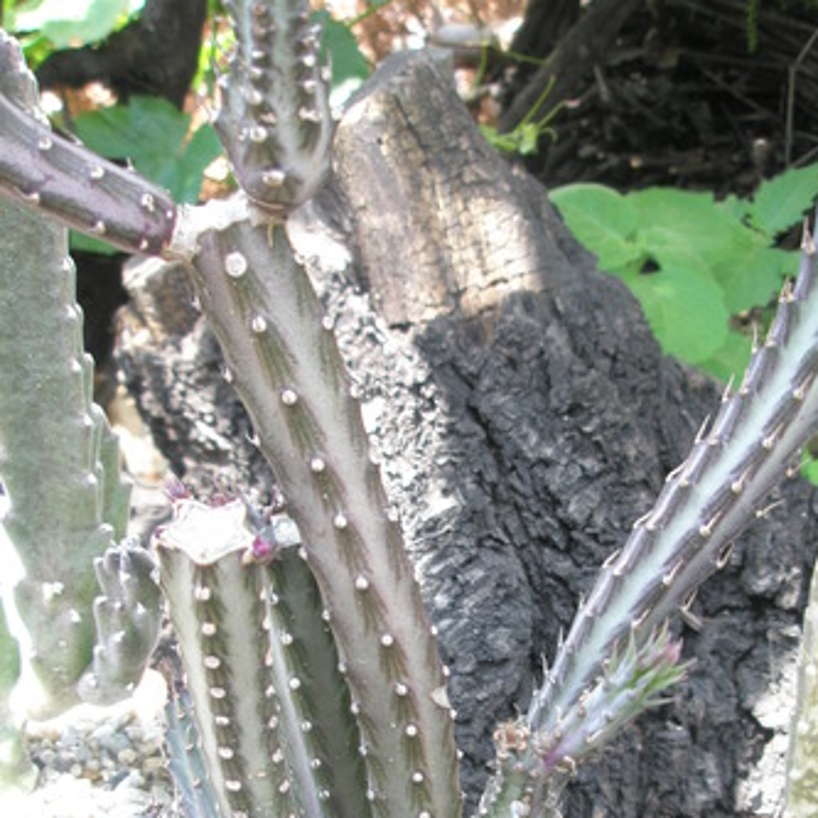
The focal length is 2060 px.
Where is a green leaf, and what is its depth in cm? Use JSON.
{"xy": [153, 143], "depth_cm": 60.4}
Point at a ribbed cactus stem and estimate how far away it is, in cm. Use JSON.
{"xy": [357, 607], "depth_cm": 32.1}
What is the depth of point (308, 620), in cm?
34.0
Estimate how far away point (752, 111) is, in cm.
71.9
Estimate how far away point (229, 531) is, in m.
0.298
